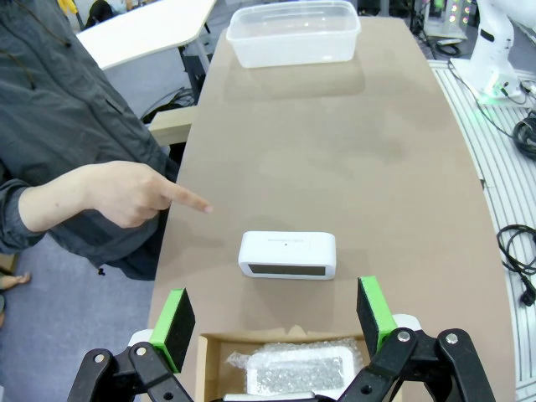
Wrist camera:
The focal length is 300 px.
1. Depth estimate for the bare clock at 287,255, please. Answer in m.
0.402 m
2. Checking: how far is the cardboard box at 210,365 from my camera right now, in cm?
34.7 cm
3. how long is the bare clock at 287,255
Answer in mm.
132 mm
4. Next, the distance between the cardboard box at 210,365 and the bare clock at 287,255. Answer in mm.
178 mm
